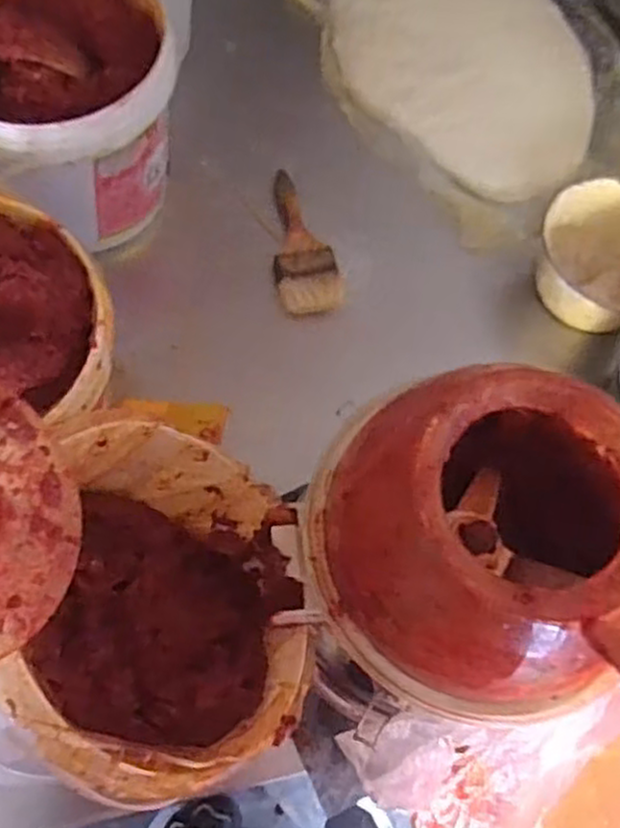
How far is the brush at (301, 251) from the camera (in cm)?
86.4
